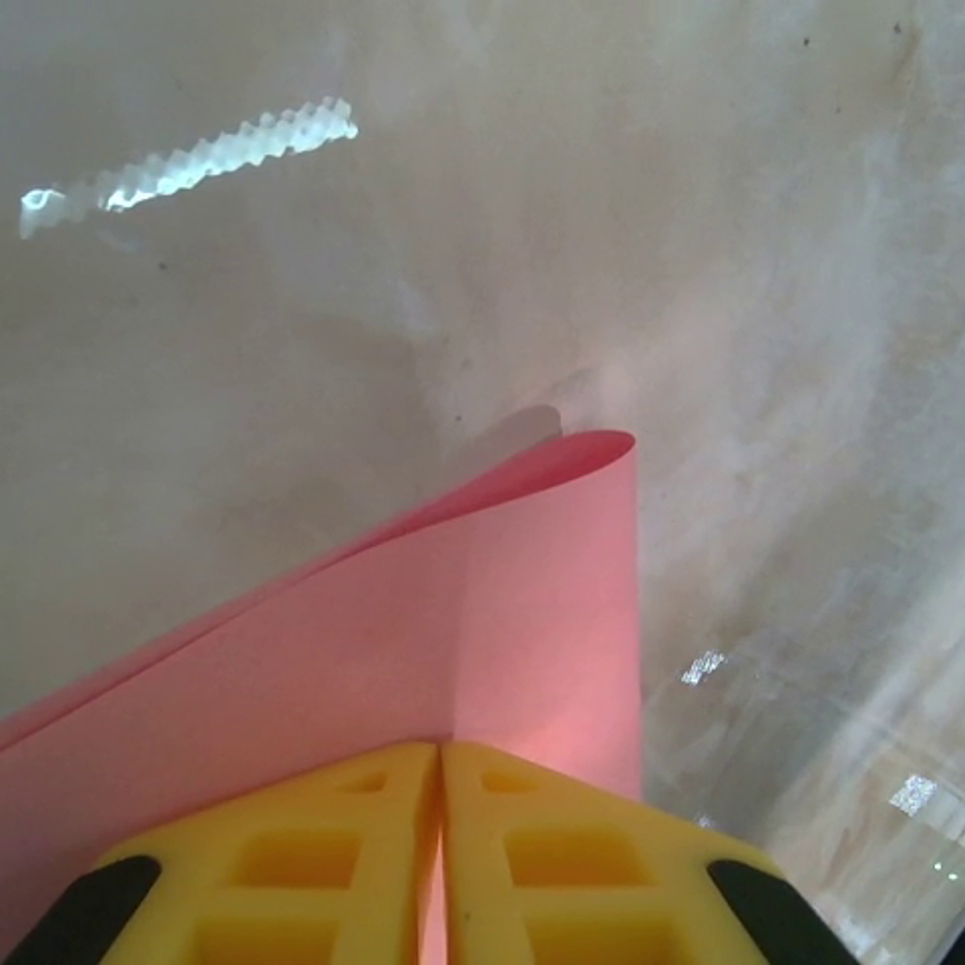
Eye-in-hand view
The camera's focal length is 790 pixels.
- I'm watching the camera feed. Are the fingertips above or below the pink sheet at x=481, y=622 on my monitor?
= below
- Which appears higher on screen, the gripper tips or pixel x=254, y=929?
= the gripper tips
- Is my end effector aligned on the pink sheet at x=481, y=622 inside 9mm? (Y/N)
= N
